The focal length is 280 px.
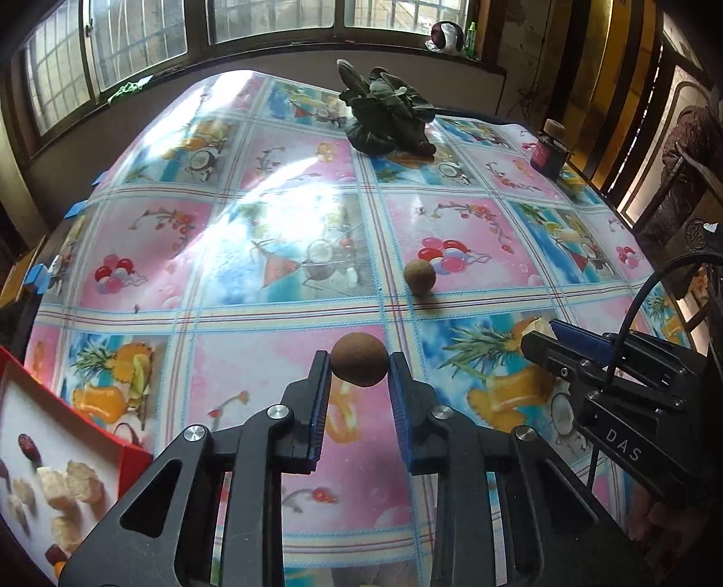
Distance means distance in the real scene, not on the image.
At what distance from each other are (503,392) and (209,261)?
24.0 centimetres

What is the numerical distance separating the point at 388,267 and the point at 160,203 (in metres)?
0.235

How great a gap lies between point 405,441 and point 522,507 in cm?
4.0

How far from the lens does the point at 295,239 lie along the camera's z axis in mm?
221

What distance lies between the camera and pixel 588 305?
0.196 meters

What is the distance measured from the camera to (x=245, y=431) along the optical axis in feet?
0.219

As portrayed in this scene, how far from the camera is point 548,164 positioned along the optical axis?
0.329 meters

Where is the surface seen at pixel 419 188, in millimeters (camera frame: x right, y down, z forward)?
(65, -113, 276)

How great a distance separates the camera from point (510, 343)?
174mm

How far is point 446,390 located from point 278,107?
1.363 feet

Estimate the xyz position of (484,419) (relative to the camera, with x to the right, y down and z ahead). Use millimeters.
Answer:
(76, 75, 143)

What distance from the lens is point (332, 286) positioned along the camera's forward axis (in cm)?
19.5

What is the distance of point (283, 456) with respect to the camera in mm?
65

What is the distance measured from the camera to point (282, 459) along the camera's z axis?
0.213 ft

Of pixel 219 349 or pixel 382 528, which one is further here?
pixel 219 349

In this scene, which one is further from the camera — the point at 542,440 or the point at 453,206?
the point at 453,206

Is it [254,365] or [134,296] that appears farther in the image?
[134,296]

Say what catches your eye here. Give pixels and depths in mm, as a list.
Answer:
- desk (280,217): 238 mm
- round brown rough-skinned fruit (359,365): 110 mm
